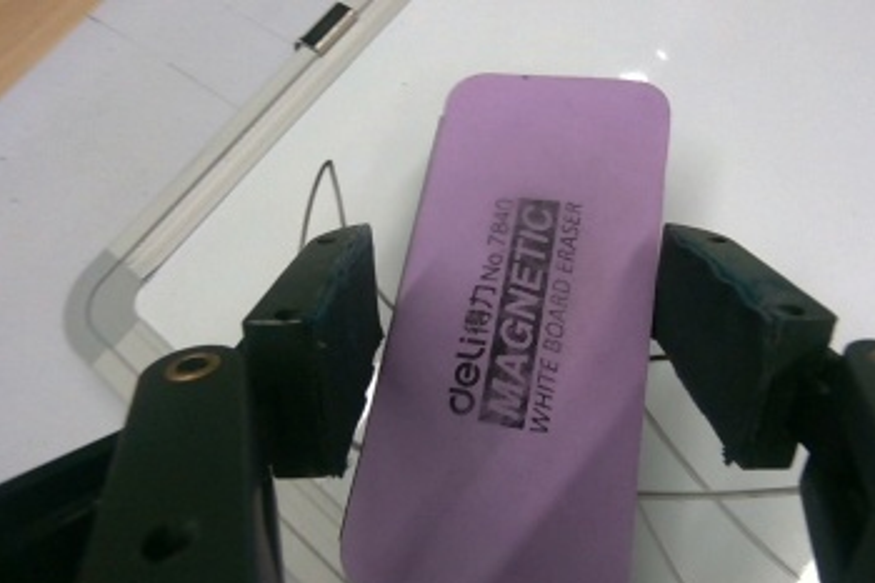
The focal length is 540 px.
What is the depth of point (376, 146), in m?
0.157
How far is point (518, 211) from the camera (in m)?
0.103
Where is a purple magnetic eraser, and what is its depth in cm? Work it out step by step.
Pixel: (493, 501)
Edges: (391, 329), (645, 352)
Size in pixels = √((645 - 391)² + (352 - 329)²) = 255 px
True size ≈ 4.5 cm
Distance from the camera = focal length × true size / size in pixels = 540 × 4.5 / 255 = 9.5 cm
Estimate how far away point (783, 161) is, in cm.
13.9
